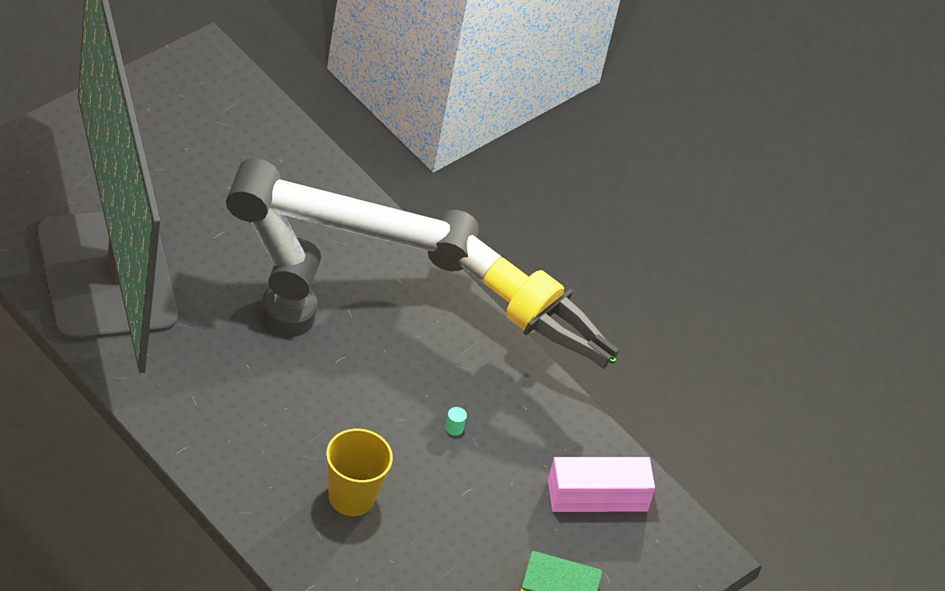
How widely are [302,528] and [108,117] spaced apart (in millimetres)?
609

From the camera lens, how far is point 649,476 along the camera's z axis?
4.245 metres

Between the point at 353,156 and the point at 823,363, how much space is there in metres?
0.890

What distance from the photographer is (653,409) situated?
520.1 cm

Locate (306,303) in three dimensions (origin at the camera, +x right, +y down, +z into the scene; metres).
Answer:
(-0.231, 0.012, 4.380)

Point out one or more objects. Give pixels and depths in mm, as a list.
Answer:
- monitor (121, 236): 4214 mm
- cup (356, 470): 4225 mm

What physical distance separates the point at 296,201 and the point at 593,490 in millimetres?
557

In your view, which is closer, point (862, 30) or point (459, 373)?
point (459, 373)

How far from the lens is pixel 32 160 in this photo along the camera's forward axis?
178.10 inches

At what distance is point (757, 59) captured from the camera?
226.76 inches

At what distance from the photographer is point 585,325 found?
4.336m

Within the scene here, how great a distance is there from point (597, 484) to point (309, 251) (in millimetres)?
512

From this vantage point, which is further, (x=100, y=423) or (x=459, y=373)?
(x=100, y=423)

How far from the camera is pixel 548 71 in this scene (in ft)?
18.037

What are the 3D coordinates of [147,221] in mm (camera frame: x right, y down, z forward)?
(-413, -94, 3995)

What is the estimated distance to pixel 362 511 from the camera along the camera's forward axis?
419.8 cm

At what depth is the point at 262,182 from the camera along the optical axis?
13.800 ft

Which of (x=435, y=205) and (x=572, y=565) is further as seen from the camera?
(x=435, y=205)
